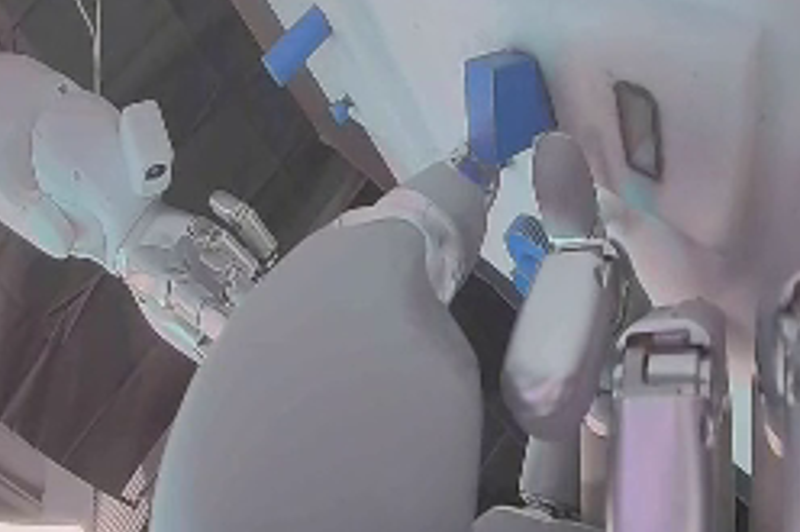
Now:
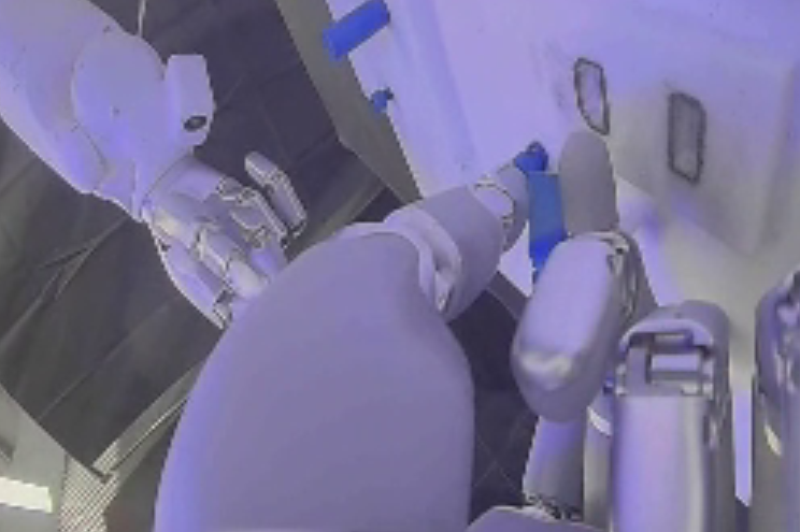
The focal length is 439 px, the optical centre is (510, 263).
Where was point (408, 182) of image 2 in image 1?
[387, 175]
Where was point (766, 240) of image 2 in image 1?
[747, 231]
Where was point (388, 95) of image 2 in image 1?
[348, 102]
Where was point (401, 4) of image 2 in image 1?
[339, 12]
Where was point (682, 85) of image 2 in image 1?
[626, 74]
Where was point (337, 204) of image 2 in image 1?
[329, 200]
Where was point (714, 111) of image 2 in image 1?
[667, 100]
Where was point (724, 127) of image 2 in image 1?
[680, 116]
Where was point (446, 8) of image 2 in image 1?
[381, 7]
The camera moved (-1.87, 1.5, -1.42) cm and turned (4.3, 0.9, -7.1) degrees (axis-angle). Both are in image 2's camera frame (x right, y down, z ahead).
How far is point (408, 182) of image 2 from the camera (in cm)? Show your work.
In image 1: (387, 175)
Lens distortion: too large to triangulate
Estimated depth: about 48.1 cm
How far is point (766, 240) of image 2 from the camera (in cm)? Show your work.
In image 1: (747, 231)
Lens distortion: too large to triangulate
Estimated depth: about 12.5 cm
